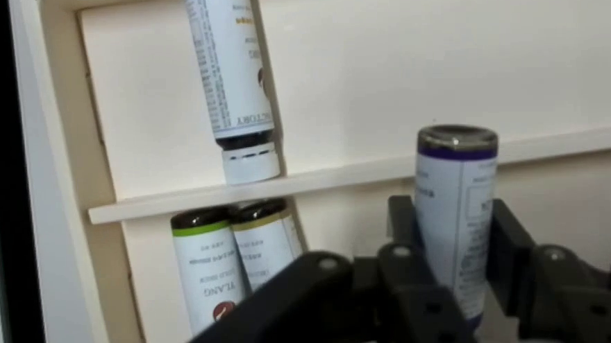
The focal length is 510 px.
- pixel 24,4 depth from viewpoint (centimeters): 20.2
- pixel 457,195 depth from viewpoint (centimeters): 14.7
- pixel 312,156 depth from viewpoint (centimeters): 22.0
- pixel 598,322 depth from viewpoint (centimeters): 8.8
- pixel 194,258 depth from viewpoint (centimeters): 20.5
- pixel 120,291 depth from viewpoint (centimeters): 22.3
